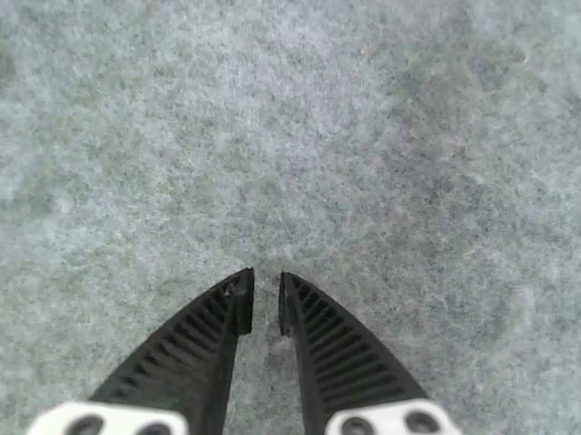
Please identify which of the point at (x=179, y=372) and the point at (x=179, y=302) is nearest the camera.
Answer:
The point at (x=179, y=372)
Please identify which of the point at (x=118, y=331) and the point at (x=79, y=419) is nearest the camera.
Answer:
The point at (x=79, y=419)
Please report the distance between the lens and the point at (x=54, y=142). Answer in inches.
Answer:
5.1 inches
what is distance of the point at (x=331, y=15) to the camera
Answer in inches.
Answer:
5.6 inches
what is distance between the point at (x=79, y=419) and the point at (x=331, y=15)
Answer in inches.
Answer:
5.3 inches
what depth is the point at (x=442, y=257) at
Answer in inches.
Answer:
5.6 inches
